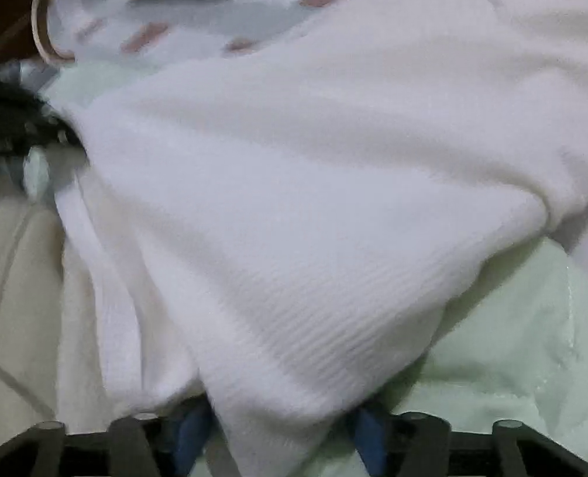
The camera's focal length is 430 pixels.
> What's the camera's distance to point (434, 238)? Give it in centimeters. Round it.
Point (434, 238) sits about 14 cm away.
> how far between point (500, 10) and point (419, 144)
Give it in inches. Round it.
~7 in
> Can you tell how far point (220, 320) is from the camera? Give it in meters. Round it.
Roughly 0.13 m from the viewpoint.
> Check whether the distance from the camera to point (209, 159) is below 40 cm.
Yep.
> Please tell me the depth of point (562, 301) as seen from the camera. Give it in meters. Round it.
Somewhere near 0.15 m.
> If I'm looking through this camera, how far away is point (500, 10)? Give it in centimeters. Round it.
I'd say 25 cm.
